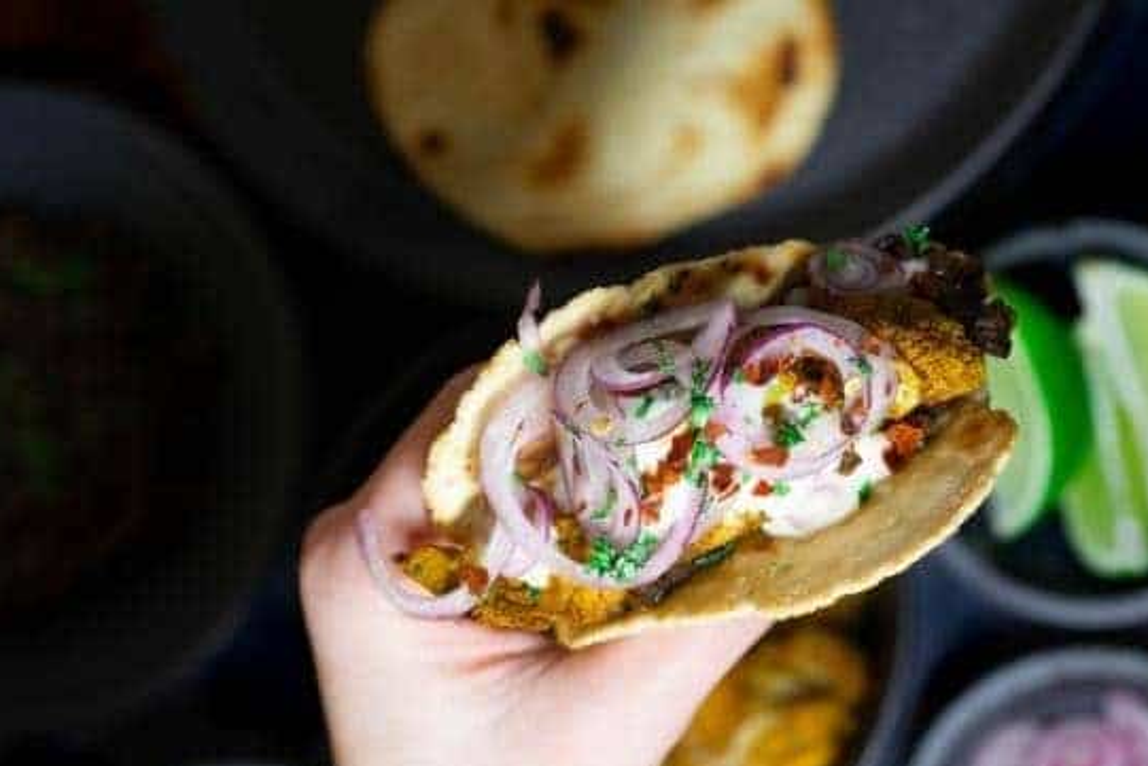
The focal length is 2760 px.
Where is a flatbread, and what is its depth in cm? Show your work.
Pixel: (762, 559)
Edges: (465, 393), (962, 520)
Span in the image = √((962 − 465)² + (520 − 393)²) = 513 px
Physical span ≈ 12.5 cm
Distance = focal length × physical span / span in the image = 2760 × 12.5 / 513 = 67.3 cm
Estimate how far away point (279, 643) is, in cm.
90.7
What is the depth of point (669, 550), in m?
0.67
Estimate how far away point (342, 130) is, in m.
0.89
